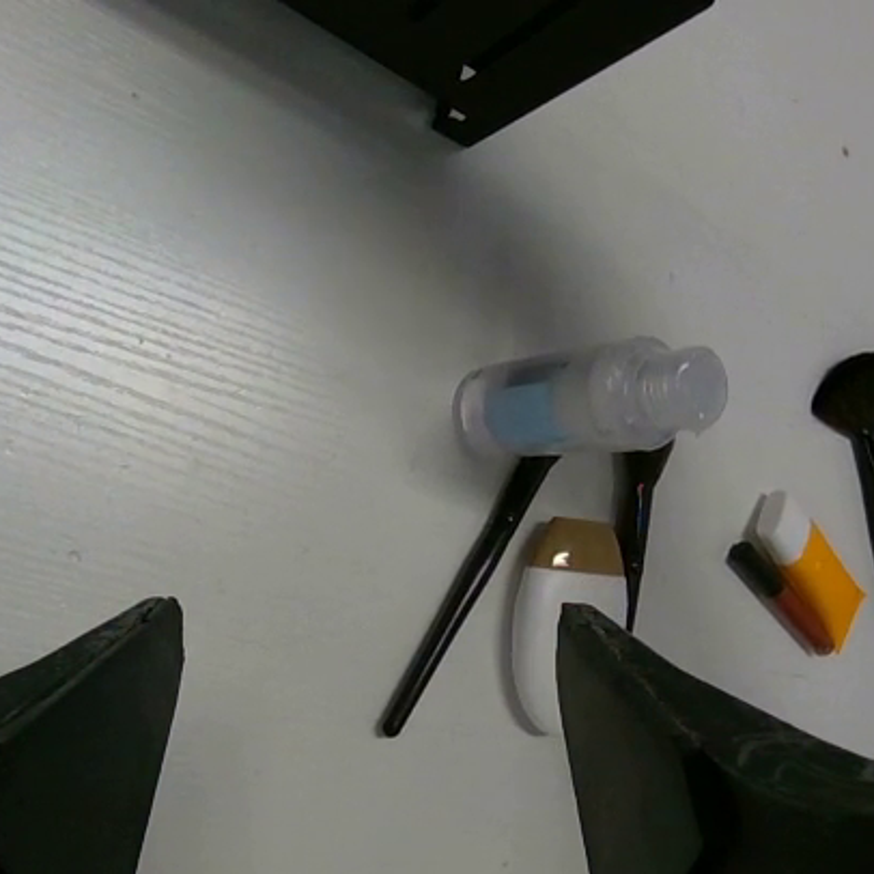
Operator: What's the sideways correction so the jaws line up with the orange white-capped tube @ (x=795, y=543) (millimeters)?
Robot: 228 mm right
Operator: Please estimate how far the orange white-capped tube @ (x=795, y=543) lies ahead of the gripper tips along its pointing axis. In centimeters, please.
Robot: 21.1 cm
